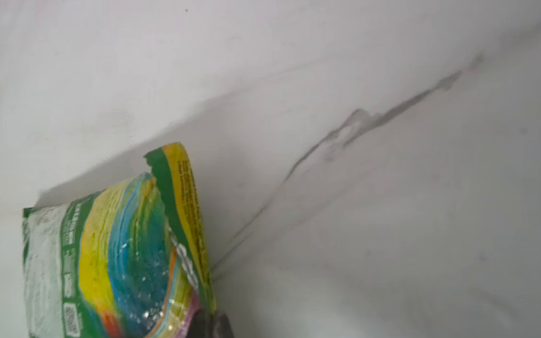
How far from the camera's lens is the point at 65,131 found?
0.549 feet

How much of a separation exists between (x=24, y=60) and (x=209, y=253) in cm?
18.1

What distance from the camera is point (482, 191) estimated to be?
0.093 m

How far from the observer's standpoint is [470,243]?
95 millimetres

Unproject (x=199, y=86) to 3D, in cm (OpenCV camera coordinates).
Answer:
(-3.0, -3.2, 12.6)

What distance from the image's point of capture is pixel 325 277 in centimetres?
11.0

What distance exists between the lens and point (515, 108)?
9.0cm

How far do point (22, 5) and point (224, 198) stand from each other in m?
0.196

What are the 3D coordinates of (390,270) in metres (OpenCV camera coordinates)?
(0.033, 0.027, 0.102)

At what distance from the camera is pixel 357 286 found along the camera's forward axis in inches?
4.16

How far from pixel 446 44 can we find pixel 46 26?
206 millimetres

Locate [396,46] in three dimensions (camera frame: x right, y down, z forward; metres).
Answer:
(0.034, -0.033, 0.098)

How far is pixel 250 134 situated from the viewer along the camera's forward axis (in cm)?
11.8

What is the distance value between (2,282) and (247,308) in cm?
21.3

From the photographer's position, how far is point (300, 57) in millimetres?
109

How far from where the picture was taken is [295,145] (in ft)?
0.364

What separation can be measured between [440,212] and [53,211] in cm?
15.8

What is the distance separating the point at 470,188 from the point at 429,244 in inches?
0.68

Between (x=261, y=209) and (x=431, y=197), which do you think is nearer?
(x=431, y=197)
